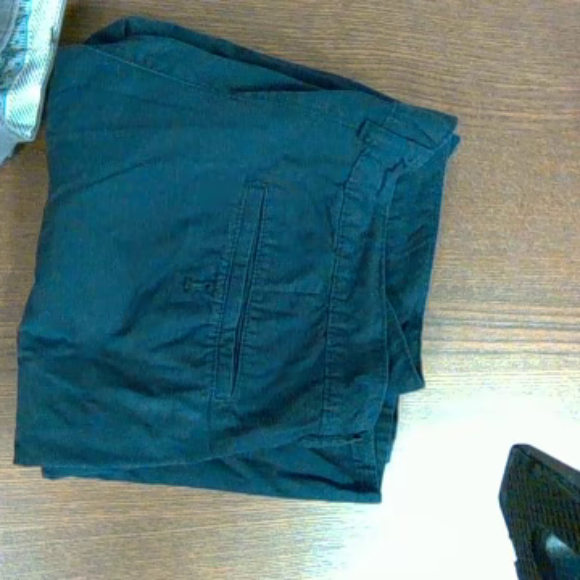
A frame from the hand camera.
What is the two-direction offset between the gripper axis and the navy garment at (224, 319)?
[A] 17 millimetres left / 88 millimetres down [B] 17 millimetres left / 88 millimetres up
[A]
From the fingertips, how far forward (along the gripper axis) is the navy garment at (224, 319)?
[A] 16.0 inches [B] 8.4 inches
[B]
